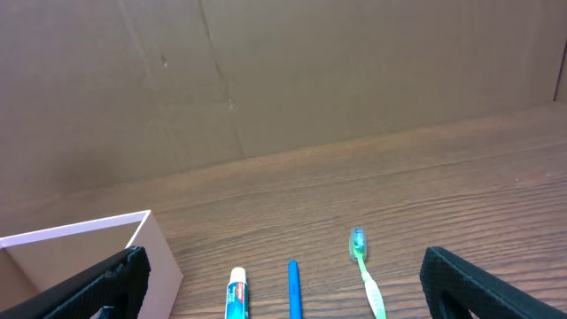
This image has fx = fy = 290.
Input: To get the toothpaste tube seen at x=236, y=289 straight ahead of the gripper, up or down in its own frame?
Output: down
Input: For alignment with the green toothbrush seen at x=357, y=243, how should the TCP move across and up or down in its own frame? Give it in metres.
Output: right by 0.085 metres / down by 0.151 metres
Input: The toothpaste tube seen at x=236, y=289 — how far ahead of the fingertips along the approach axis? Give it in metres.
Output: approx. 0.142 metres
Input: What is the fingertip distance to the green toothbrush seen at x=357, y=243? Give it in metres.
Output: approx. 0.253 metres
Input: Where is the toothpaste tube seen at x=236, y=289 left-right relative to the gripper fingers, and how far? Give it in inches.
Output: left by 1.8 inches
